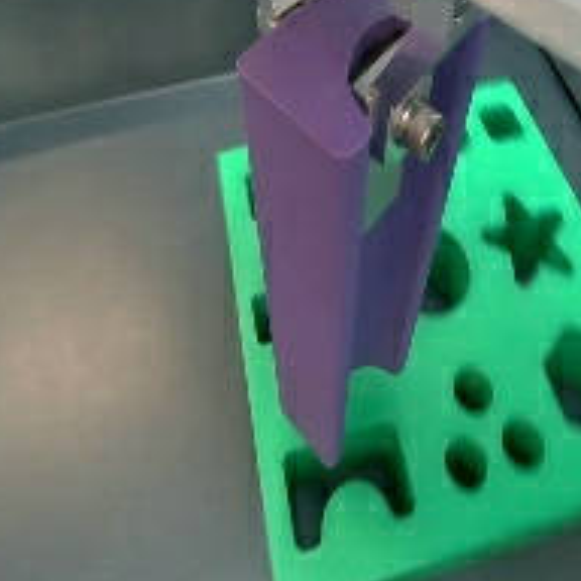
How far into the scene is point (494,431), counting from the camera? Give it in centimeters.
approximately 24.6cm
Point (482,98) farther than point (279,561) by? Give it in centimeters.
approximately 11.7cm
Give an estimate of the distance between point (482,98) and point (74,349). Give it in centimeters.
approximately 33.1cm
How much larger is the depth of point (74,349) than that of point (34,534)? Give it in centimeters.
approximately 5.0cm
